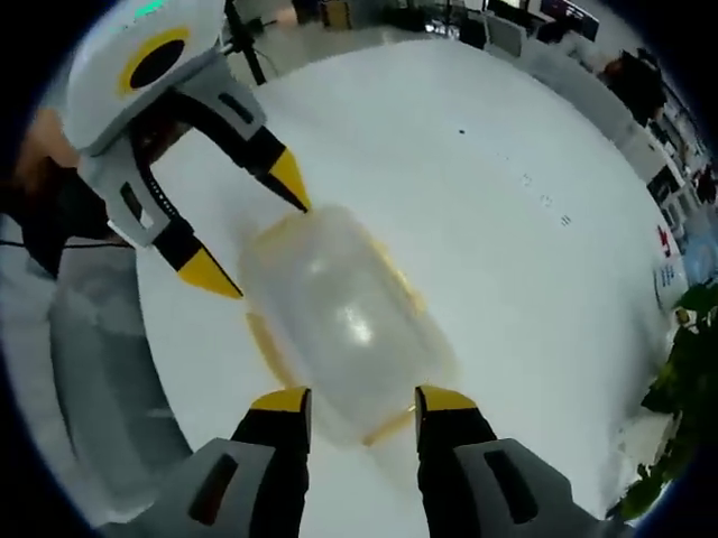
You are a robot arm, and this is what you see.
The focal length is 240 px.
<question>how about point column 247, row 230, is it farther than 12 centimetres from the camera
Yes or no?</question>
<answer>yes</answer>
<question>Need depth of point column 440, row 96 from the camera. Answer in cm.</question>
<answer>The camera sees point column 440, row 96 at a depth of 34.8 centimetres.</answer>
<question>Quick one: point column 327, row 263 nearer the lens than point column 444, row 382? Yes or no?</question>
<answer>no</answer>
<question>Is the camera closer to point column 221, row 192 than to point column 199, row 137? Yes or no?</question>
<answer>yes</answer>
<question>depth of point column 276, row 229
Answer in cm.</question>
<answer>Along the camera's viewing axis, point column 276, row 229 is 27.0 centimetres out.</answer>
<question>Kindly provide the distance between point column 199, row 137 and point column 327, row 263. Answer in cm.</question>
<answer>Measured in 3D, the distance from point column 199, row 137 to point column 327, row 263 is 48.1 centimetres.</answer>
<question>How far does point column 276, row 229 sit from point column 247, row 230 (cm)?</question>
<answer>Point column 247, row 230 and point column 276, row 229 are 4.3 centimetres apart.</answer>
